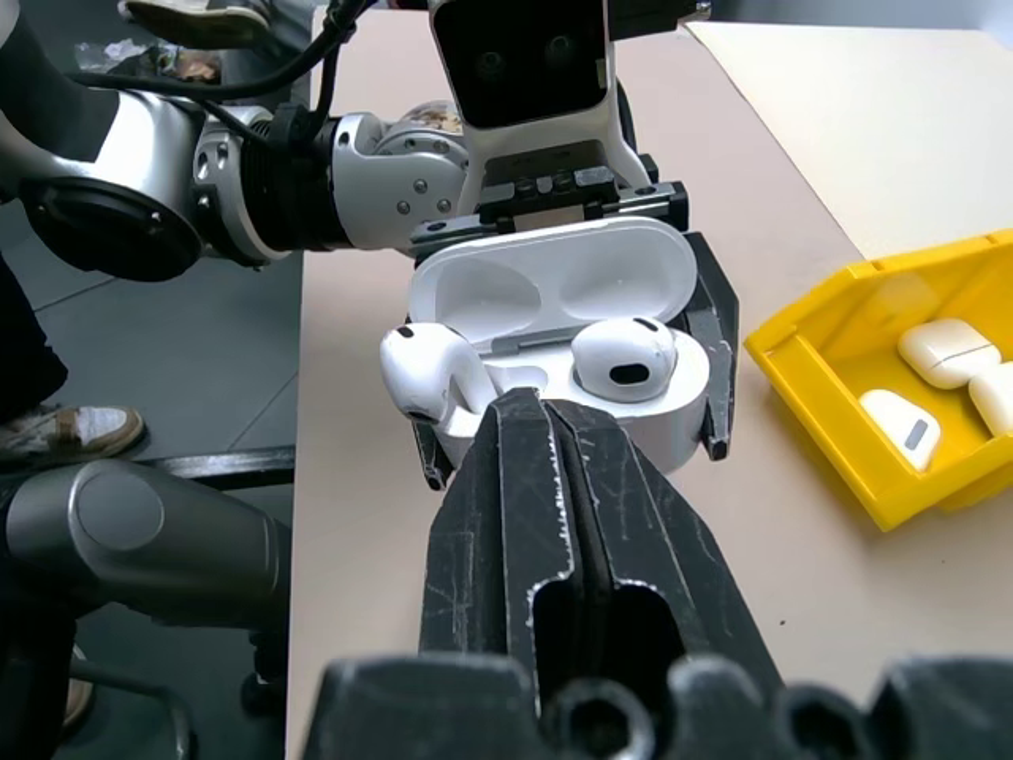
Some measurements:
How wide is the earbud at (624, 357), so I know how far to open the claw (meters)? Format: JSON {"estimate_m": 0.019}
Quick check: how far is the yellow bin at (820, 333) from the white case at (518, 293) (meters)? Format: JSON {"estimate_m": 0.263}
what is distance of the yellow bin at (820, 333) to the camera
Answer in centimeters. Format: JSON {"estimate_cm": 33.3}
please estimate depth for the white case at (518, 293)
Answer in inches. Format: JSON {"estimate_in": 5.2}
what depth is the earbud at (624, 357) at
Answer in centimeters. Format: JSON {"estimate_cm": 11.5}
